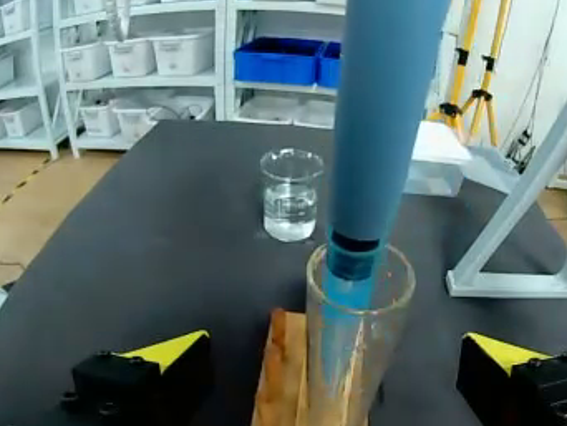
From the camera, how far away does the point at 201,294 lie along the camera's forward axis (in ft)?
1.057

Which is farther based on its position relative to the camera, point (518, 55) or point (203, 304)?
point (518, 55)

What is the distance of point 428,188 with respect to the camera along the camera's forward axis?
1.510 ft

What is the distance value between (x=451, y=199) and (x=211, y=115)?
1.740 metres

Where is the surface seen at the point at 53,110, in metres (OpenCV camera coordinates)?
(-1.833, -0.782, 2.229)

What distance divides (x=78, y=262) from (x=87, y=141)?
7.124 ft

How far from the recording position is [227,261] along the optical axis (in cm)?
35.9

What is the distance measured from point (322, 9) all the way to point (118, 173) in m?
1.346

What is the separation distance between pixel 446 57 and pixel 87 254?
2.125m

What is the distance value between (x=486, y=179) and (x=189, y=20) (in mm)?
2190

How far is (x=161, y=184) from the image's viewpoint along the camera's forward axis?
1.563ft

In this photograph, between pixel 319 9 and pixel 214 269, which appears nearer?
pixel 214 269

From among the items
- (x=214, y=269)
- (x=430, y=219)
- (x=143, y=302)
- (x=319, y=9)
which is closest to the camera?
(x=143, y=302)

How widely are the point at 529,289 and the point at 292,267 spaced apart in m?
0.257

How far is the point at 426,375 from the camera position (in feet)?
0.809

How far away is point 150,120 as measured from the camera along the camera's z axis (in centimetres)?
182.5

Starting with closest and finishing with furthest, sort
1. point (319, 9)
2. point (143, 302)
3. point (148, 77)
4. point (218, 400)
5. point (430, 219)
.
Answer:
point (218, 400)
point (143, 302)
point (430, 219)
point (319, 9)
point (148, 77)

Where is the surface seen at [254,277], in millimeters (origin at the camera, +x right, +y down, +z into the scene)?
(-29, 63, 341)

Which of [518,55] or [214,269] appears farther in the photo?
[518,55]

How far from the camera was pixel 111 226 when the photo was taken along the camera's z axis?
400mm

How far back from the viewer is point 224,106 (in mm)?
1833

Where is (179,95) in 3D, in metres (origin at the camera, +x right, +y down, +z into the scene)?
(-0.688, -0.750, 2.114)

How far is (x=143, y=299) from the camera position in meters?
0.314
